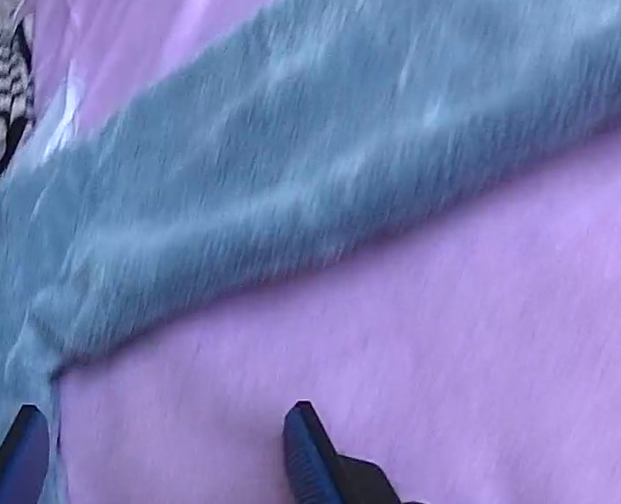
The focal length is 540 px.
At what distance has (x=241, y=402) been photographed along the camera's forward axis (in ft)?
0.482

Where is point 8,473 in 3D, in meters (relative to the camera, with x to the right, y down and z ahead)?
(-0.055, 0.042, 0.083)

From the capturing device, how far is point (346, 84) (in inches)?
6.11

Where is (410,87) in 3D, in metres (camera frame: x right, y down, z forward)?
(0.028, -0.044, 0.139)

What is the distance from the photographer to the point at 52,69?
431 millimetres

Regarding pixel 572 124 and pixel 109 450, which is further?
pixel 109 450

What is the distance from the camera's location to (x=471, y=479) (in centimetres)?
9.9

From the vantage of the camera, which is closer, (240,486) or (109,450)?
(240,486)

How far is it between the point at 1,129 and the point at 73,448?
364 millimetres

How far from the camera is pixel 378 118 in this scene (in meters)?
0.142

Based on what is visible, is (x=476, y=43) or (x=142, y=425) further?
(x=142, y=425)

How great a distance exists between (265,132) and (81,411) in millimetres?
132

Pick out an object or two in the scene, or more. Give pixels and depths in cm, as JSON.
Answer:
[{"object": "purple bedsheet", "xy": [572, 323], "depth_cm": 9.8}]

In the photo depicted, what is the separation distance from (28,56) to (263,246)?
47.2 centimetres

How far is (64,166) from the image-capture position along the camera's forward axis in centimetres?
26.4

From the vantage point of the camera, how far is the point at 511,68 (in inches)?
4.65

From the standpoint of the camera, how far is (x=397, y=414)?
11.5 cm

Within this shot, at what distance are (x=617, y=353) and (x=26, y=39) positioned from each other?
1.938ft
